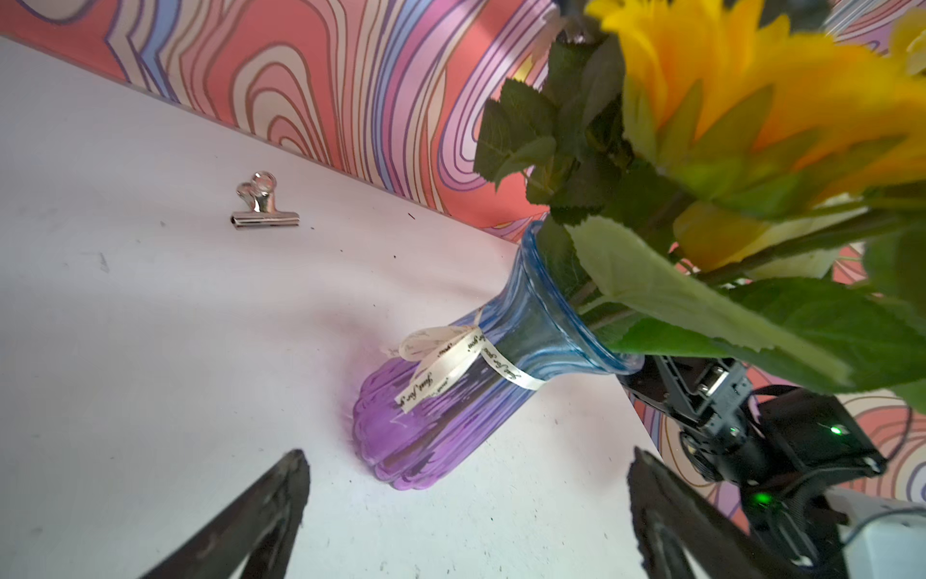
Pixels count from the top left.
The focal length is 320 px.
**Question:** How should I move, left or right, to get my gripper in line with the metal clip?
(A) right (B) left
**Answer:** (B) left

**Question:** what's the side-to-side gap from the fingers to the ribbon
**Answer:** 0.8 cm to the left

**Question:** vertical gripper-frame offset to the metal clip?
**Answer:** 1.7 cm up

